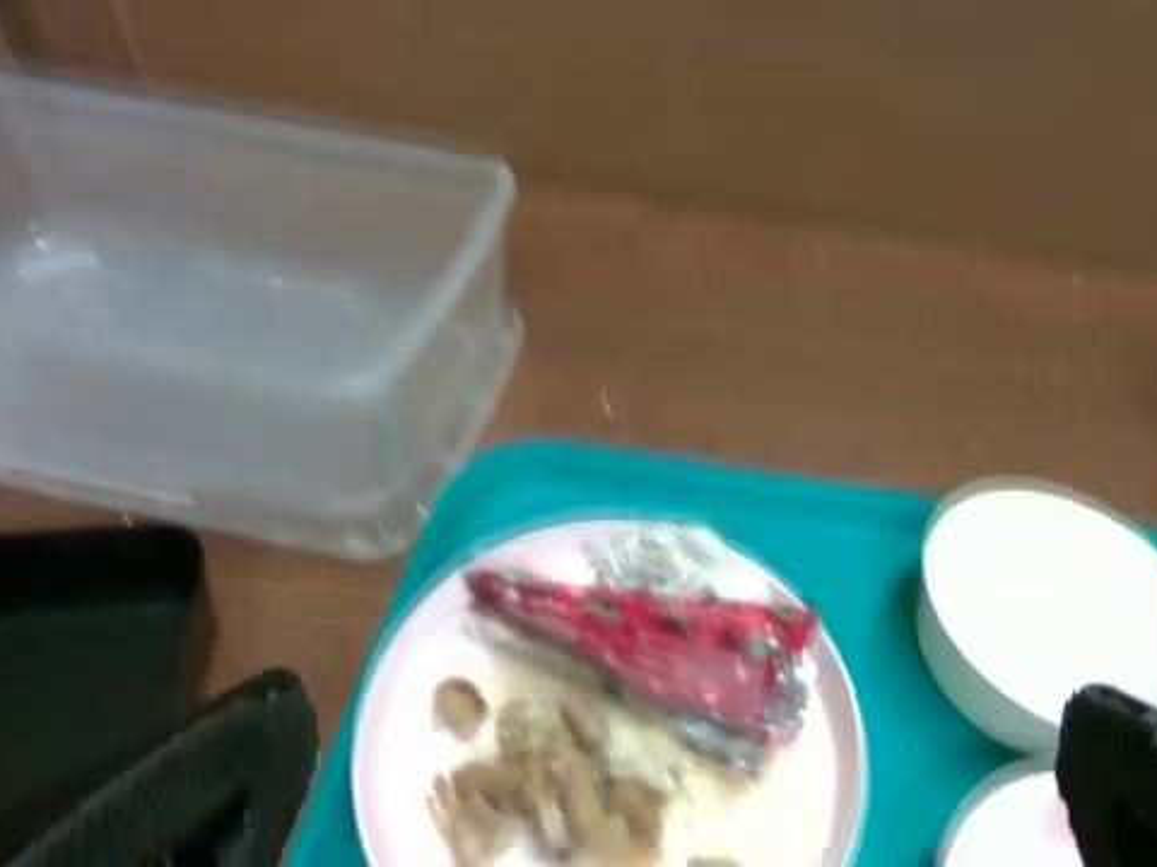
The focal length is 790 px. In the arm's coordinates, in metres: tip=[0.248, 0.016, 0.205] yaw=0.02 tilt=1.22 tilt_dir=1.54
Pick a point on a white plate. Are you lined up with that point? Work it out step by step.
White plate: at (791, 827)
Spot straight below the gripper: below the picture
Error right in the picture ≈ 0.066 m
Error up in the picture ≈ 0.050 m
Picture right, in the arm's axes = (cos(yaw), sin(yaw)) = (cos(0.02), sin(0.02)) = (1.000, 0.020)
Picture up, in the arm's axes = (-sin(yaw), cos(yaw)) = (-0.020, 1.000)
Move = error right · picture right + error up · picture up = 0.066 · (1.000, 0.020) + 0.050 · (-0.020, 1.000) = (0.065, 0.051) m
New position = tip + move = (0.248, 0.016) + (0.065, 0.051) = (0.313, 0.067) m
Length of the move = √(0.065² + 0.051²) = 0.083 m
Lined up (within 0.02 m)? 0.083 ≥ 0.02, so no
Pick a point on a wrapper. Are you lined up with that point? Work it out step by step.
Wrapper: at (683, 649)
Spot straight below the gripper: below the picture
Error right in the picture ≈ 0.021 m
Error up in the picture ≈ 0.099 m
Picture right, in the arm's axes = (cos(yaw), sin(yaw)) = (cos(0.02), sin(0.02)) = (1.000, 0.020)
Picture up, in the arm's axes = (-sin(yaw), cos(yaw)) = (-0.020, 1.000)
Move = error right · picture right + error up · picture up = 0.021 · (1.000, 0.020) + 0.099 · (-0.020, 1.000) = (0.019, 0.099) m
New position = tip + move = (0.248, 0.016) + (0.019, 0.099) = (0.267, 0.115) m
Length of the move = √(0.019² + 0.099²) = 0.101 m
Lined up (within 0.02 m)? 0.101 ≥ 0.02, so no
